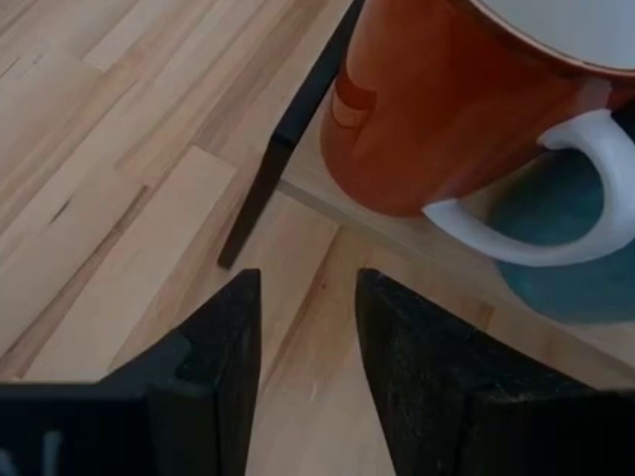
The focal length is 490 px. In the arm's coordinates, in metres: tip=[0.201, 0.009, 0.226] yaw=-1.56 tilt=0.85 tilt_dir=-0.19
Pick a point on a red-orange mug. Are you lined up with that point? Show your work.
Red-orange mug: pixel (479, 80)
Where the gripper would land if lowered straight down: (208, 405)
Gap right in the picture ≈ 0.043 m
Gap up in the picture ≈ 0.058 m
Picture right, in the arm's axes = (cos(yaw), sin(yaw)) = (cos(-1.56), sin(-1.56)) = (0.011, -1.000)
Picture up, in the arm's axes = (-sin(yaw), cos(yaw)) = (1.000, 0.011)
Move = gap right × picture right + gap up × picture up = 0.043 × (0.011, -1.000) + 0.058 × (1.000, 0.011) = (0.058, -0.042) m
Goal = tip + move = (0.201, 0.009) + (0.058, -0.042) = (0.259, -0.033) m
Length of the move = √(0.058² + (-0.042)²) = 0.072 m
Lined up (within 0.02 m)? 0.072 ≥ 0.02, so no
